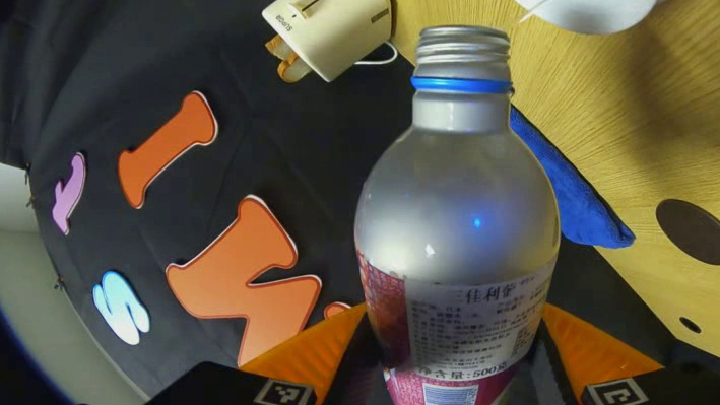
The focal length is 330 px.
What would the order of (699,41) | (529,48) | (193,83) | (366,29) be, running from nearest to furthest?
(699,41) → (529,48) → (366,29) → (193,83)

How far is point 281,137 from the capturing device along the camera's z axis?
0.60m

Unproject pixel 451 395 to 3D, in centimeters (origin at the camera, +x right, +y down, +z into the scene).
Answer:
(2.7, 8.0, 9.5)

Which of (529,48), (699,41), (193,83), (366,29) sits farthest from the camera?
(193,83)

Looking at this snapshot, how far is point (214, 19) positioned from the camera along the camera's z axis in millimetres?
484

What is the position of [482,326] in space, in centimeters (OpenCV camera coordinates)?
(3.0, 3.8, 7.6)

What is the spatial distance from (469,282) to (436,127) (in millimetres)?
45

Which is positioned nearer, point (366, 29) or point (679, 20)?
point (679, 20)

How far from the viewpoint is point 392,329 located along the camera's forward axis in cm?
9.2

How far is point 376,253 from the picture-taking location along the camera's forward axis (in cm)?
8.3

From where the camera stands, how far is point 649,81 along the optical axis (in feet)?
0.41

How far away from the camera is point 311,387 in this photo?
7.7 centimetres

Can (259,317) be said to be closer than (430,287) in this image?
No

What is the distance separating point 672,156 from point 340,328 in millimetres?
245

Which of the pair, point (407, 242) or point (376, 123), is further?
point (376, 123)

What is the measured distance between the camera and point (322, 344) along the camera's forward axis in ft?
0.35

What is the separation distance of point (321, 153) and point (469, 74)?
519 mm

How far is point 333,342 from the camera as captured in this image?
0.357 feet

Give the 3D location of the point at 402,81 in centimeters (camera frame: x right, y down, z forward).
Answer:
(7.1, -25.6, 56.6)

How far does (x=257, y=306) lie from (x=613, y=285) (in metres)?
0.65

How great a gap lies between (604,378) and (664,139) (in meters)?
0.20

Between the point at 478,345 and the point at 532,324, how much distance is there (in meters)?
0.02

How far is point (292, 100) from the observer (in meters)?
0.59
